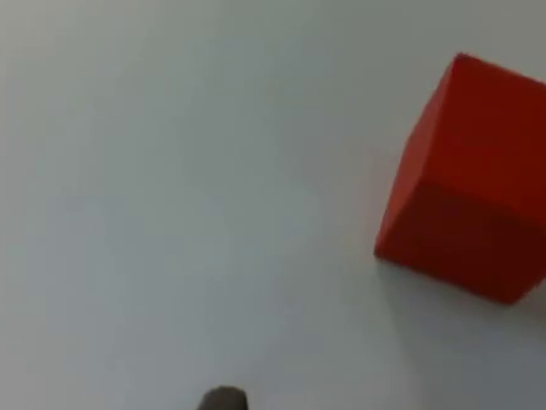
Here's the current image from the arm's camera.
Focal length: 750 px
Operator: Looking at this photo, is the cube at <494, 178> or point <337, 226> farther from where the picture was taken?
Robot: Point <337, 226>
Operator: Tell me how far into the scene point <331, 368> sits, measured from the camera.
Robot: 8.8 in
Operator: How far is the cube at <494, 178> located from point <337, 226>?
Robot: 2.4 in
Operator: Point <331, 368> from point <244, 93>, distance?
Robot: 4.0 in
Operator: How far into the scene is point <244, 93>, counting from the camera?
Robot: 10.4 in
